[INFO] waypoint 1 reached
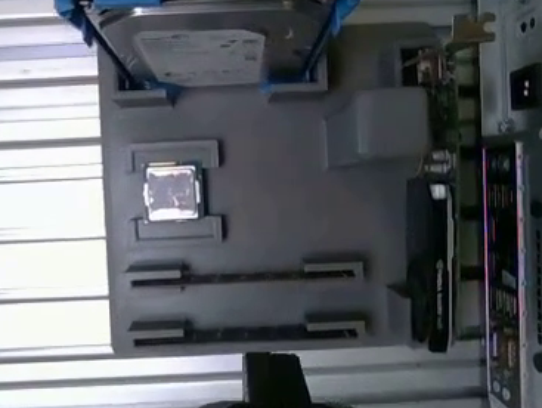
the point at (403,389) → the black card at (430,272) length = 0.12 m.
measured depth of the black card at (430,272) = 0.31 m.
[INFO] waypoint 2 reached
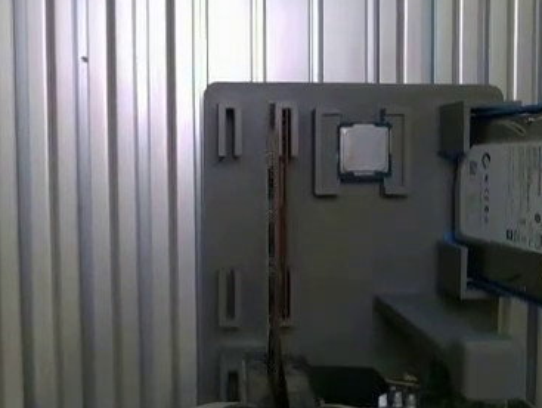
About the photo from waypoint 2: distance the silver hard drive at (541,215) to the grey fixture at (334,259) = 0.13 m.
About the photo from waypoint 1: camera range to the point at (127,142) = 0.36 m.
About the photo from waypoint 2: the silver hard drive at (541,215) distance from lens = 0.31 m.
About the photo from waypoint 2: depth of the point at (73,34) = 0.37 m.
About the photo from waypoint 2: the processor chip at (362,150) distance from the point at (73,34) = 0.20 m.
